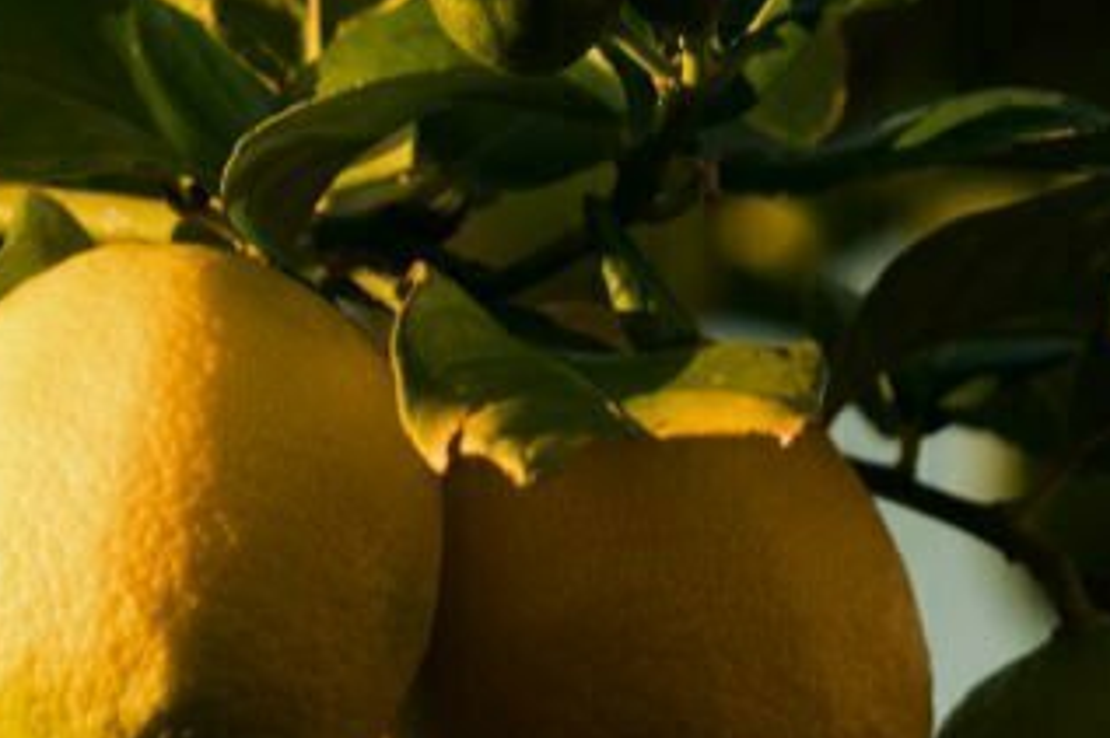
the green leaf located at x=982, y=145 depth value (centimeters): 67.5
